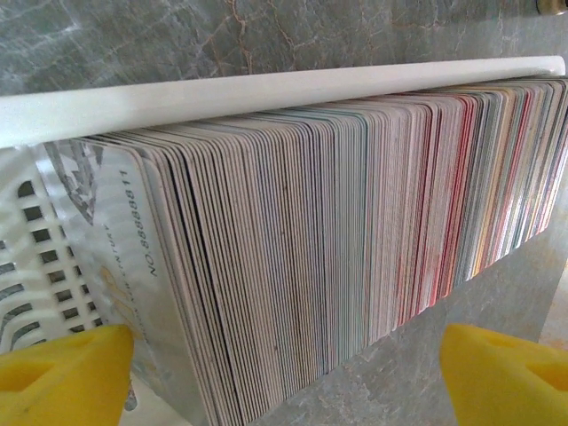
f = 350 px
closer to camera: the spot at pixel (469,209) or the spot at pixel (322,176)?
That's the spot at pixel (322,176).
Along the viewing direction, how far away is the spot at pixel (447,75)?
12.5 cm from the camera.
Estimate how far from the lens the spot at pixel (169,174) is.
It's roughly 6.4 cm from the lens.
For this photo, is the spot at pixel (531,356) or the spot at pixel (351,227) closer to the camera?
Should be the spot at pixel (531,356).
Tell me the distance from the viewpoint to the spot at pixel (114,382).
About 8.3 cm.
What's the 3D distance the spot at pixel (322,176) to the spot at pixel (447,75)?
Looks like 7.6 cm.
